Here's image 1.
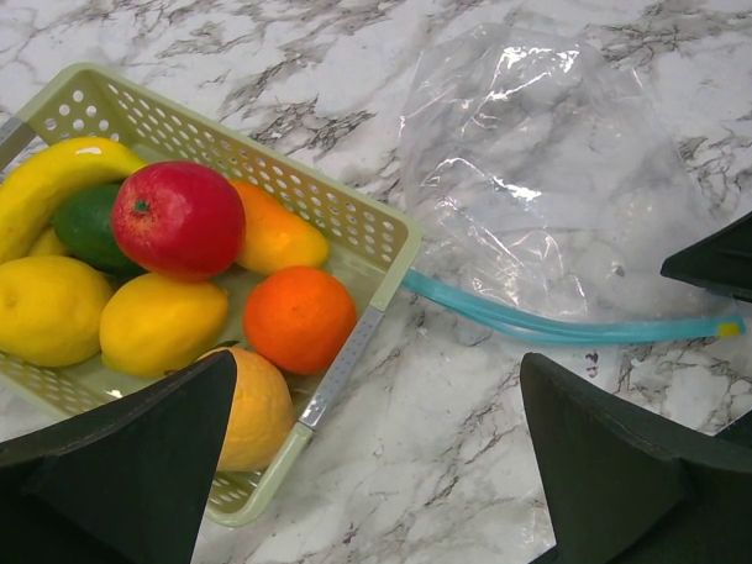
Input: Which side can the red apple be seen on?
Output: left
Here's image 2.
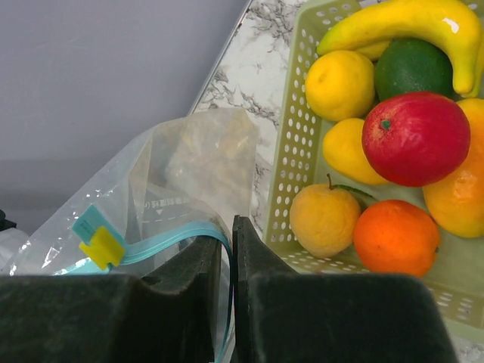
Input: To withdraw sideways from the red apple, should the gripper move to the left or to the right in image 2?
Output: left
